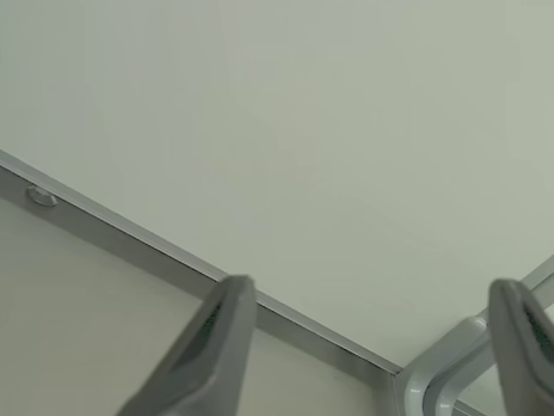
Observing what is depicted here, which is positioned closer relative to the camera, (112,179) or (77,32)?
(77,32)

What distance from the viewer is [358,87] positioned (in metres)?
0.657

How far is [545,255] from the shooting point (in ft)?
2.545

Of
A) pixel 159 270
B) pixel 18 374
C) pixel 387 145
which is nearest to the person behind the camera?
pixel 18 374

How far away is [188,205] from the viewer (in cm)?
74.9

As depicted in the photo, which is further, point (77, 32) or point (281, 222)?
point (281, 222)

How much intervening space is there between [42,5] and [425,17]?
1.251ft

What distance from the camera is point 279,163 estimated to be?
71.1cm

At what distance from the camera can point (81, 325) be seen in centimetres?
70.7

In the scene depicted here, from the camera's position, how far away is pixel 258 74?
0.653 meters

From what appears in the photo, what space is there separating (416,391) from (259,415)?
265 mm

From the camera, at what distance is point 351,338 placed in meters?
0.871

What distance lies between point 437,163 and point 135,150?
13.97 inches

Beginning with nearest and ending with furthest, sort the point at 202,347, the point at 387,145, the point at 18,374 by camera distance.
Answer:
1. the point at 202,347
2. the point at 18,374
3. the point at 387,145

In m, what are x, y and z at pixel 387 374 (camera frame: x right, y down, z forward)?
(0.196, 0.295, 1.004)

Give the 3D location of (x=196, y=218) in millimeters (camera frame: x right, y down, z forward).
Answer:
(-98, 14, 759)

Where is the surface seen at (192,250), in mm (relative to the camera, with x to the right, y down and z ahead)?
(-108, 57, 788)

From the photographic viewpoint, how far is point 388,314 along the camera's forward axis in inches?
33.23

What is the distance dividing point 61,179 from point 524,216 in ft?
1.896

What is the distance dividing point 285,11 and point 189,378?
575 millimetres

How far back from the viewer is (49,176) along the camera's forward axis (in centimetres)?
73.4

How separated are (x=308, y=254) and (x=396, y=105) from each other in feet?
0.762
